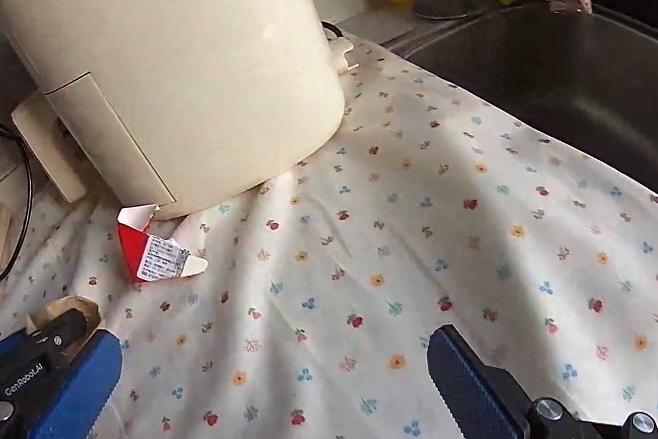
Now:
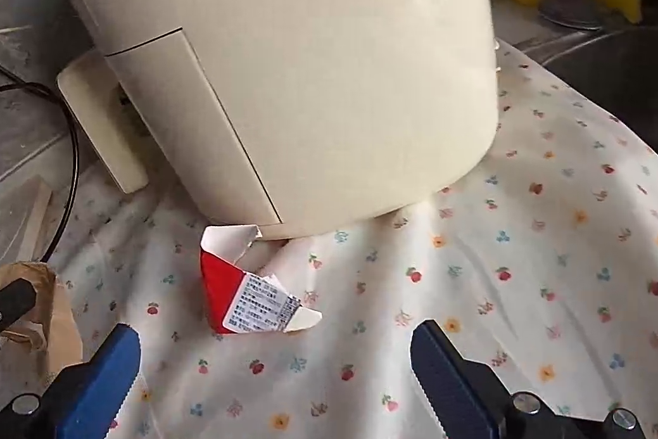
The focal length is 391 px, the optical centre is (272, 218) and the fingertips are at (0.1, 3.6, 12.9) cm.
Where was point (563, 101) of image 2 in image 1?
[406, 81]
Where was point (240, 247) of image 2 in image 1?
[146, 219]
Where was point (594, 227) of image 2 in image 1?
[418, 168]
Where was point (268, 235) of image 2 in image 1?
[169, 214]
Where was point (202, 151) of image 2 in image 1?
[115, 159]
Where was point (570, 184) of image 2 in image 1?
[400, 141]
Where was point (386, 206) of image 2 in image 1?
[253, 180]
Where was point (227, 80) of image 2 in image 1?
[122, 104]
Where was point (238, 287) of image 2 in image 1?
[145, 246]
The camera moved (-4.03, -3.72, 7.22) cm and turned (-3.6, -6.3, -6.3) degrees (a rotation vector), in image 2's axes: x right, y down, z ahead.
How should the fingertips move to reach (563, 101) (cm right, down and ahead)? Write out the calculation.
Same point in image 1: (406, 81)
Lens distortion: too large to triangulate
Estimated depth ≈ 19.8 cm
Right of the camera ≈ 19.4 cm
Down from the camera ≈ -7.8 cm
From the fingertips = (right, down, depth) − fingertips = (19.4, -7.8, 19.8) − (0.1, 3.6, 12.9) = (19.3, -11.4, 6.9) cm
Between the fingers? no
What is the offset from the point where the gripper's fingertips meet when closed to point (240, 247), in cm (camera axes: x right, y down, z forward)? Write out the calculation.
Same point in image 1: (146, 219)
Lens distortion: small
With the camera's turn undone = (146, 219) rotated by (3.6, 6.3, 6.3) degrees = (194, 184)
Disparity in y = 184 − 247 = -63 px
Pixels from centre = 184 − 218 = -34 px
Depth = (focal length × move down − pixels from centre × move ahead) / disparity = (391 × (-3.72) − (-34) × 7.22) / (-63) = (-1454.52 − (-245.48)) / (-63) = -1209.04 / (-63) = 19.2 cm
Right of the camera = (x − centre x) × depth / focal length = (240 − 272) × 19.2 / 391 = -1.6 cm
Down from the camera = (y − centre y) × depth / focal length = (247 − 218) × 19.2 / 391 = 1.4 cm
From the fingertips = (right, down, depth) − fingertips = (-1.6, 1.4, 19.2) − (0.1, 3.6, 12.9) = (-1.7, -2.2, 6.3) cm
Between the fingers? no
